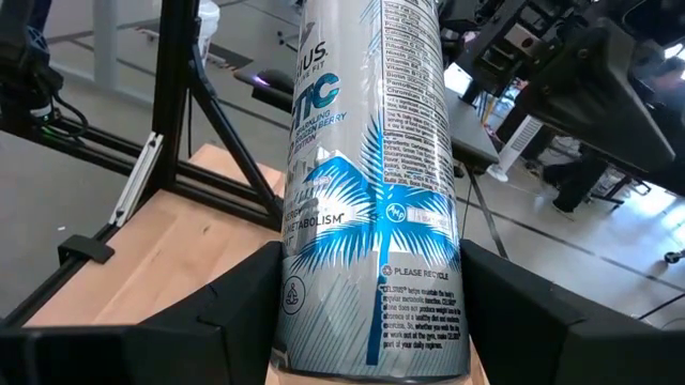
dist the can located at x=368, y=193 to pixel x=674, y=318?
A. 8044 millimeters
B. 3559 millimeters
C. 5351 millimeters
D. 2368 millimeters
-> B.
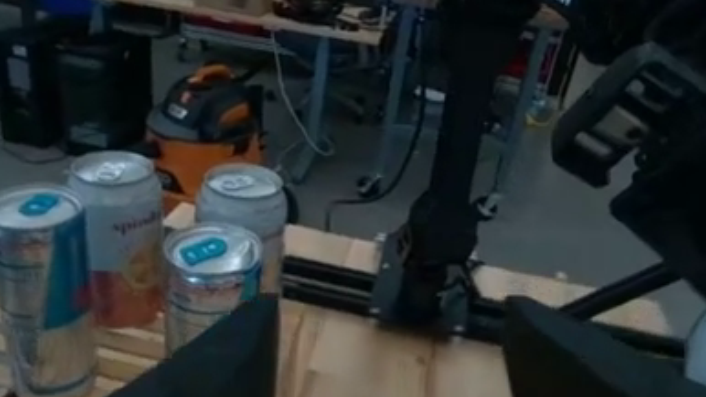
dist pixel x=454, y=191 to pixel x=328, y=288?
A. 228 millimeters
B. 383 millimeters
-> A.
